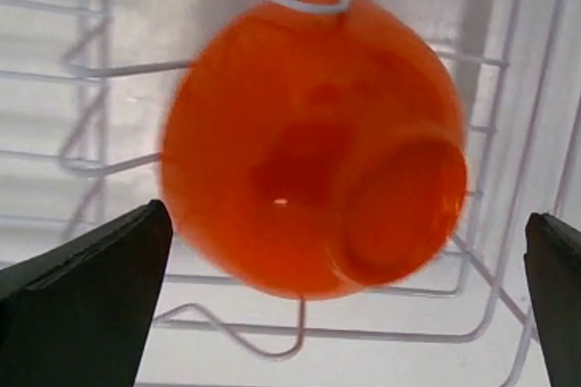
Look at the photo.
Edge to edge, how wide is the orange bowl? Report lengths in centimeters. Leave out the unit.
10
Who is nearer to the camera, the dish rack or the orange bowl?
orange bowl
